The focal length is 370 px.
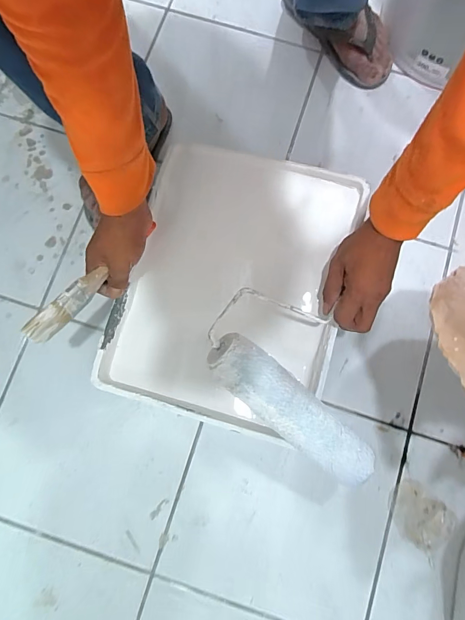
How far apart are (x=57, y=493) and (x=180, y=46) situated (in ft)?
2.572

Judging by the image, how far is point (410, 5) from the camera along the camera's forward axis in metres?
0.586

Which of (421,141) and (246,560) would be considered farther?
(246,560)

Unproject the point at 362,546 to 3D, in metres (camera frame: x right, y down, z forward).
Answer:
(0.185, 0.336, 0.532)

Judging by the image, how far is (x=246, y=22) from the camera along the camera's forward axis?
701mm

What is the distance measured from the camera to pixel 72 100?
13.00 inches

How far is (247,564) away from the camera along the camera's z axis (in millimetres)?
525

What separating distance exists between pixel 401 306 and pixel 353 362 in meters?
0.123

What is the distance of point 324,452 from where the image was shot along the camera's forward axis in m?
0.406

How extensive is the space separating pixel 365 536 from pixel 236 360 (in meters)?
0.374

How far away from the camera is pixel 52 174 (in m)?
0.637

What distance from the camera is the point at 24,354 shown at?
586mm

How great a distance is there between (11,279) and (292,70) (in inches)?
23.96

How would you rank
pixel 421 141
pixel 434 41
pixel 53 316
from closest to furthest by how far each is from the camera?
1. pixel 421 141
2. pixel 53 316
3. pixel 434 41

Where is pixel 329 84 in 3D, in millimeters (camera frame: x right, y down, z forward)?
(174, -404, 672)

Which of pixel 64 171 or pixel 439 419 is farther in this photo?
pixel 64 171

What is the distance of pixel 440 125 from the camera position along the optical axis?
0.321 m

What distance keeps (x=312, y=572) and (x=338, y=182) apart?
0.537 meters

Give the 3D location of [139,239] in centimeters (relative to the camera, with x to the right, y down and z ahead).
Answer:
(-11.1, -8.4, 44.4)

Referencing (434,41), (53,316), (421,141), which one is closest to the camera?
(421,141)

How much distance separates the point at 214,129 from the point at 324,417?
518mm

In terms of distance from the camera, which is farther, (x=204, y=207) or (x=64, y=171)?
(x=64, y=171)

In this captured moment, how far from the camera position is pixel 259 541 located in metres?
0.529
